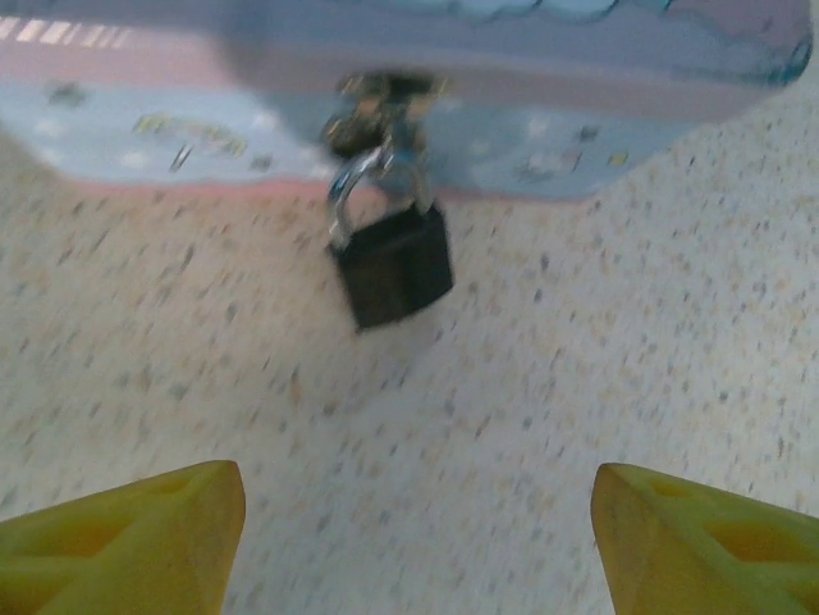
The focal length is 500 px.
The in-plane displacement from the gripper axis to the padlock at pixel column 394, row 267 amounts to 0.6 cm left and 2.3 cm up.
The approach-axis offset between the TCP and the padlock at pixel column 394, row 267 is 5.3 cm.
